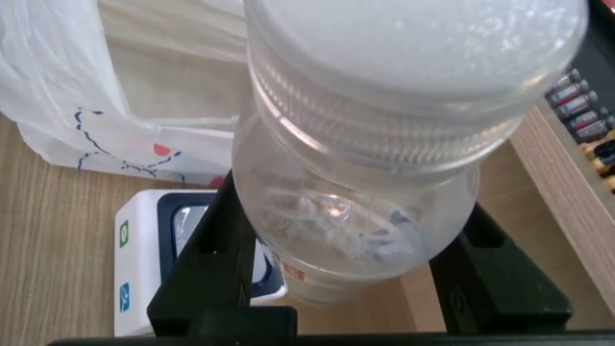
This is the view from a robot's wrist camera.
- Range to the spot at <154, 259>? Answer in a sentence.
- The spot at <154, 259> lies at roughly 0.206m from the camera.
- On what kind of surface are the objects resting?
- A wood-toned surface.
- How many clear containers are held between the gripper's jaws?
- There is one clear container between the jaws.
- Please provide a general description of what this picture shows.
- A black gripper holds a clear jar with a white lid above a wood-toned surface, with a white plastic bag and a white device with a dark-framed display nearby.
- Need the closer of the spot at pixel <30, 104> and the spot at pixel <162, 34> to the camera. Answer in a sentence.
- For the spot at pixel <30, 104> versus the spot at pixel <162, 34>, closer to the camera is the spot at pixel <30, 104>.
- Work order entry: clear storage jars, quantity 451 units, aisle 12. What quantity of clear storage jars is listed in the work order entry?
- The listed quantity is 451 units.
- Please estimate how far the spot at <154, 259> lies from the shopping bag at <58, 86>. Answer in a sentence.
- The spot at <154, 259> and the shopping bag at <58, 86> are 0.125m apart.
